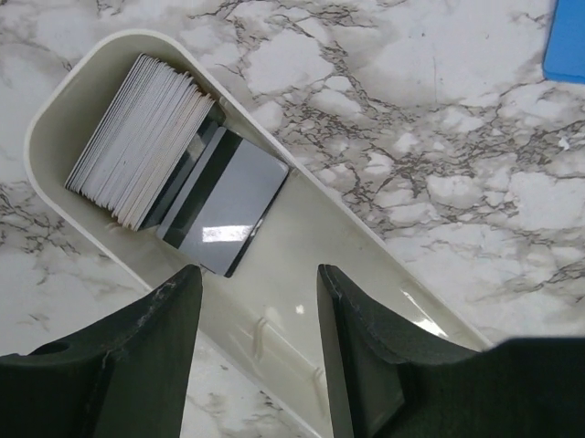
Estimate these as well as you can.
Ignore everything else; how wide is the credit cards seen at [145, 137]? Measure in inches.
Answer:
4.5 inches
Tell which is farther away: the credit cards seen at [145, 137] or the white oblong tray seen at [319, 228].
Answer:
The white oblong tray
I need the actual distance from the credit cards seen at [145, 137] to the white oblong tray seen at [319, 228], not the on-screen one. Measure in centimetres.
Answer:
12.9 centimetres
